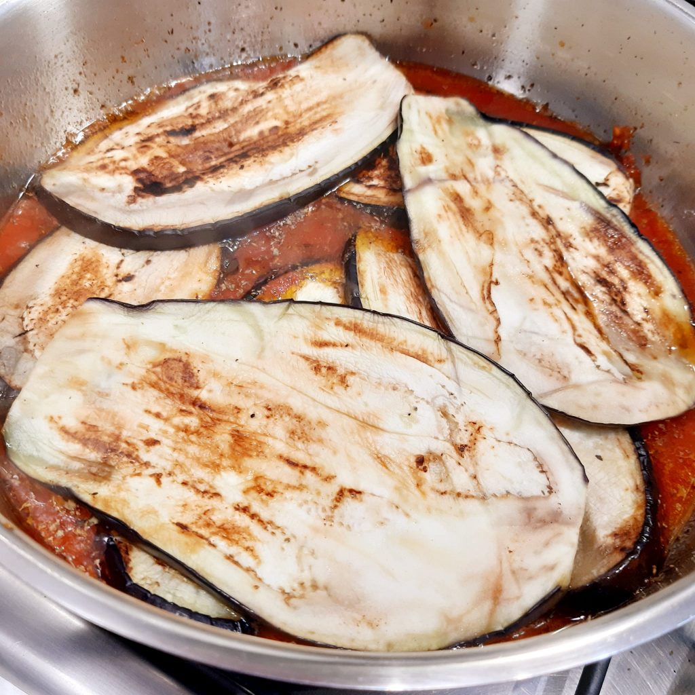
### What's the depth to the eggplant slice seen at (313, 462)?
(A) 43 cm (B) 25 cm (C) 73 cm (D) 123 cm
(B)

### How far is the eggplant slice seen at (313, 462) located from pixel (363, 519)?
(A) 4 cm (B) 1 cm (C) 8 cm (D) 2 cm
(D)

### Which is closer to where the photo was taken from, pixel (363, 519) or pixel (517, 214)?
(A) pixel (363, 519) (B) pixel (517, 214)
(A)

